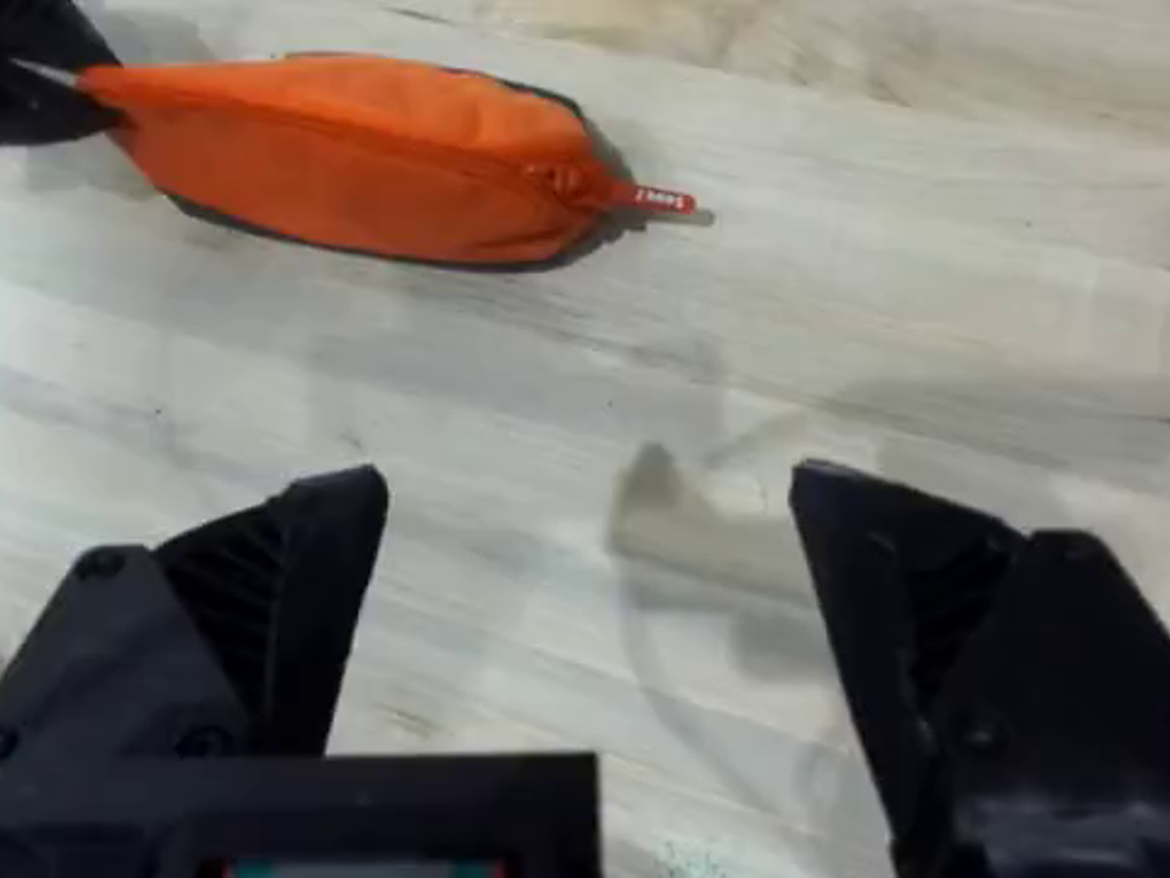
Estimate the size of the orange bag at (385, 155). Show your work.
Real size ≈ 24.6 cm
Opposite edges: (125, 116), (694, 203)
Size in the image = √((694 - 125)² + (203 - 116)²) = 576 px
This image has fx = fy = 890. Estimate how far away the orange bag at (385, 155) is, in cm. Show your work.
Depth = focal length × real size / size in the image = 890 × 24.6 / 576 = 38.0 cm
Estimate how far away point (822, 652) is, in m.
0.398
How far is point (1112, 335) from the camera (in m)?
0.371
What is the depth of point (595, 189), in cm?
35.8
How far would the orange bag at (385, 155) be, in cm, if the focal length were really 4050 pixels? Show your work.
Depth = focal length × real size / size in the image = 4050 × 24.6 / 576 = 173.0 cm
